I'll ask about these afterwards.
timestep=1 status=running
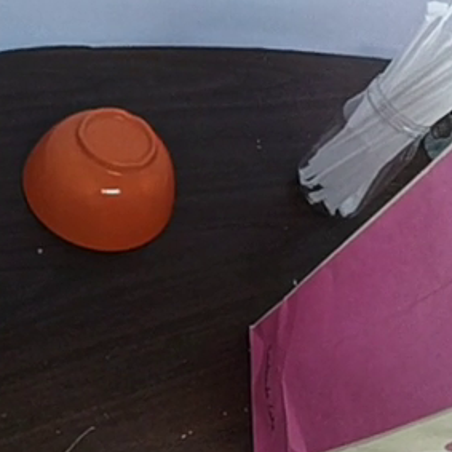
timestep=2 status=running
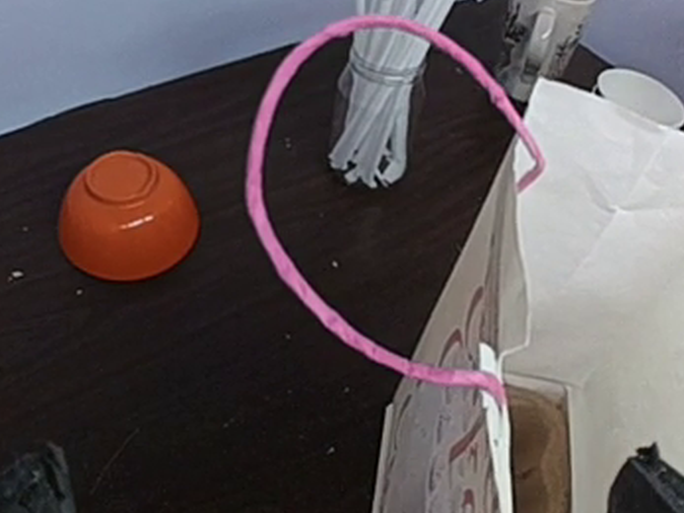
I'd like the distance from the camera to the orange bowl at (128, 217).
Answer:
18.6 inches
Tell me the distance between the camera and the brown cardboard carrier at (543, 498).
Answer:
13.6 inches
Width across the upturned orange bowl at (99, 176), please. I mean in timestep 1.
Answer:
4.3 inches
